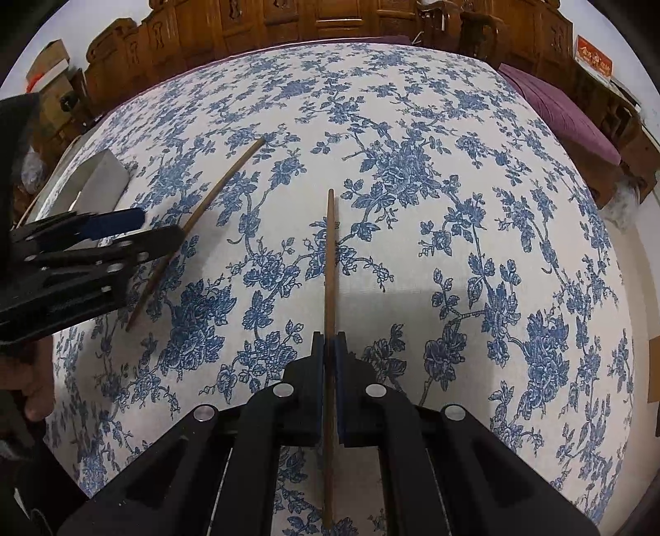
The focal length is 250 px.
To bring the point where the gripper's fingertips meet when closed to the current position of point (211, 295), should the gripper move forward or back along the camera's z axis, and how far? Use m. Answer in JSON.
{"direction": "forward", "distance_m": 0.024}

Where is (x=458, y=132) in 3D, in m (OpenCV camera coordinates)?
(0.130, -0.146, 0.199)

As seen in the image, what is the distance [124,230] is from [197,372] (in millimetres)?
126

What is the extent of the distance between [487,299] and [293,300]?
11.8 centimetres

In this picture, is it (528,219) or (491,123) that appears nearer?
(528,219)

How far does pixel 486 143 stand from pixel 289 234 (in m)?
0.213

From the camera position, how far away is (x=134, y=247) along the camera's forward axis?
0.354 feet

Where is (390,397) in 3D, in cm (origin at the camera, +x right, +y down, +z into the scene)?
(2.0, 3.9, 7.5)

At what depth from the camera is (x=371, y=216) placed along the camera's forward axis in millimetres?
165

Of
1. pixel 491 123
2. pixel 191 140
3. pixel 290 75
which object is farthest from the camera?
pixel 290 75

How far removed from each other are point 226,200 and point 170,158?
0.453 feet

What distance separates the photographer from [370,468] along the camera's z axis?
0.339ft

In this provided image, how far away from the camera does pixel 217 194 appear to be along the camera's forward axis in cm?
19.1

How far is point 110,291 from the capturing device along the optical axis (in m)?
0.081

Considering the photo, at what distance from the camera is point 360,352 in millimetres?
130

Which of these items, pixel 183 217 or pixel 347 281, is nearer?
pixel 347 281

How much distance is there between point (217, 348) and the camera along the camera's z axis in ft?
0.453

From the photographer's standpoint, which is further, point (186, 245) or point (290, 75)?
point (290, 75)

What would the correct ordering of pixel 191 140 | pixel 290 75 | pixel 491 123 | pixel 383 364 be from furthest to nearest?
pixel 290 75 → pixel 191 140 → pixel 491 123 → pixel 383 364

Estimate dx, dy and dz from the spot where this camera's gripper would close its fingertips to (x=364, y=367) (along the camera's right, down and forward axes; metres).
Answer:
(0.013, -0.001, -0.034)

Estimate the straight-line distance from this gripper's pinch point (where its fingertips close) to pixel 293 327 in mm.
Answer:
25

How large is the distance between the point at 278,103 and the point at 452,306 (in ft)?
0.937

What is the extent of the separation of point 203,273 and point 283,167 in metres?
0.106

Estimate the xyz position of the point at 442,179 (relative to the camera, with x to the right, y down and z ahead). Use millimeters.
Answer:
(89, -77, 174)

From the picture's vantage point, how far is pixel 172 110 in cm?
30.8

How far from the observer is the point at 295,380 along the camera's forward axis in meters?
0.086

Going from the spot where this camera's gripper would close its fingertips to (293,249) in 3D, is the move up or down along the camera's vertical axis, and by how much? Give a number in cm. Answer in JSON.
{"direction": "up", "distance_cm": 5.5}
